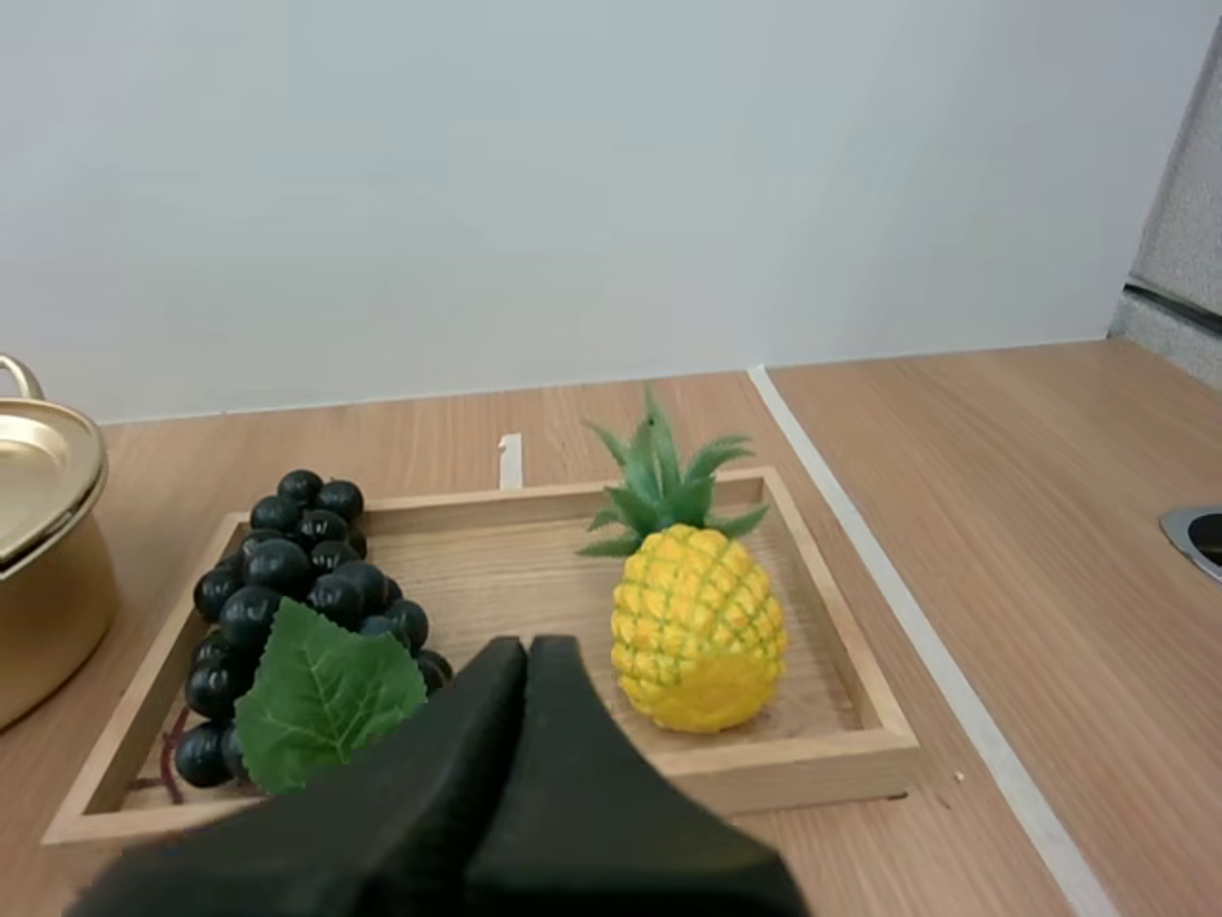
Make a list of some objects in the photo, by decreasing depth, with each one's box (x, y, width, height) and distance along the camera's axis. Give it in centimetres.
- wooden tray: [44, 468, 872, 413]; 33.1 cm
- gold metal pot: [0, 355, 118, 373]; 27.3 cm
- yellow toy pineapple: [582, 388, 205, 346]; 22.2 cm

